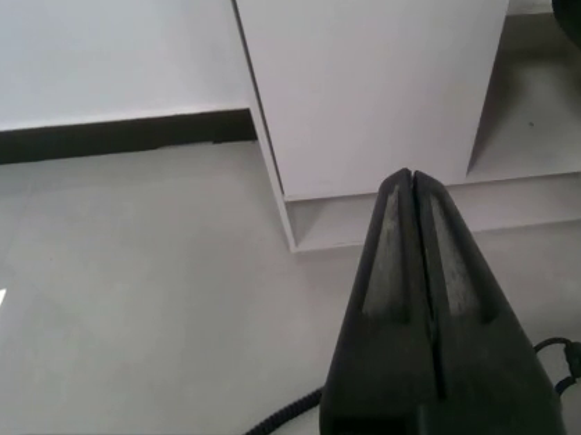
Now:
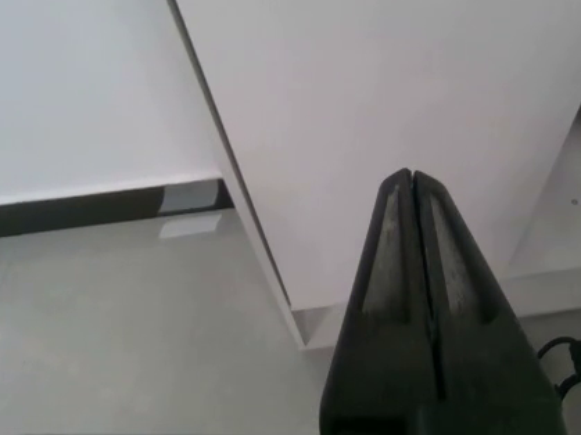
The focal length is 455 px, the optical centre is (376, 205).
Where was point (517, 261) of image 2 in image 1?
[480, 168]
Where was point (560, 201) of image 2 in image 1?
[519, 124]
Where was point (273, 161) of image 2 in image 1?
[274, 41]
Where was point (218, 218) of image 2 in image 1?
[221, 148]
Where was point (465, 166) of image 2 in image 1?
[427, 59]
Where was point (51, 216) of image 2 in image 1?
[72, 143]
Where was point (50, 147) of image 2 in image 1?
[75, 74]
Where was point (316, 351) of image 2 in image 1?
[309, 253]
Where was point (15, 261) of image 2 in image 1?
[40, 181]
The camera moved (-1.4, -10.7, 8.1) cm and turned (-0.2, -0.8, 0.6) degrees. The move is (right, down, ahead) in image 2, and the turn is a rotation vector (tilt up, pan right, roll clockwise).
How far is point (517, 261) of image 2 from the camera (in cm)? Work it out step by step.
Same point in image 1: (480, 168)
Lens distortion: small
Without the rotation = (480, 168) rotated by (0.2, 0.8, -0.6) degrees = (486, 165)
Disparity in y = 165 - 261 = -96 px
Pixels from centre = 165 - 205 = -40 px
Depth = (focal length * move down - pixels from centre * move ahead) / disparity = (455 * (-10.7) - (-40) * 8.1) / (-96) = (-4868.5 - (-324)) / (-96) = -4544.5 / (-96) = 47.3 cm
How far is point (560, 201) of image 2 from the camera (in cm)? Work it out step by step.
Same point in image 1: (519, 124)
Lens distortion: small
Without the rotation = (519, 124) rotated by (0.2, 0.8, -0.6) degrees = (525, 120)
Disparity in y = 120 - 201 = -81 px
Pixels from centre = 120 - 205 = -85 px
Depth = (focal length * move down - pixels from centre * move ahead) / disparity = (455 * (-10.7) - (-85) * 8.1) / (-81) = (-4868.5 - (-688.5)) / (-81) = -4180 / (-81) = 51.6 cm
